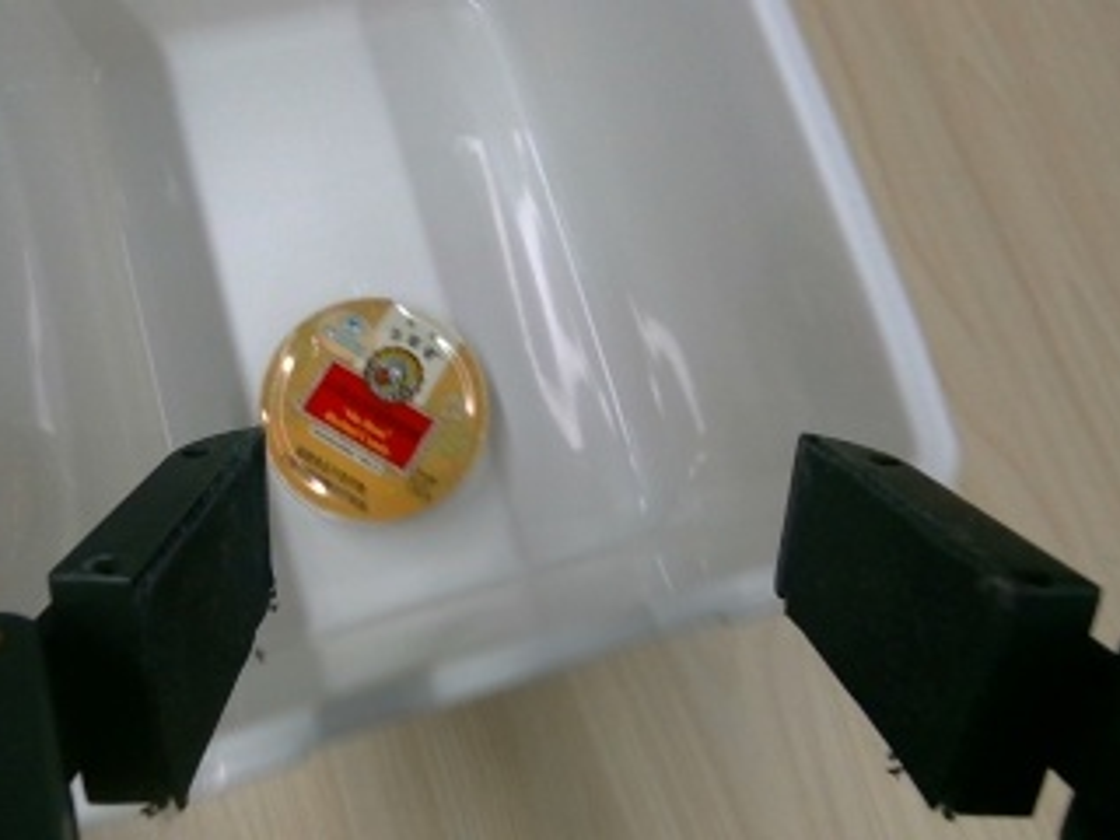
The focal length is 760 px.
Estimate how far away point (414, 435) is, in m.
0.242
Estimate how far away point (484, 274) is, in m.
0.276
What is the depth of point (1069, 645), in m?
0.065
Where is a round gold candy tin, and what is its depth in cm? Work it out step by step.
Position in the image: (376, 390)
Opposite edges: (264, 409), (488, 409)
Span in pixels = 488 − 264 = 224 px
True span ≈ 7.1 cm
Depth = focal length × true span / span in pixels = 760 × 7.1 / 224 = 24.1 cm
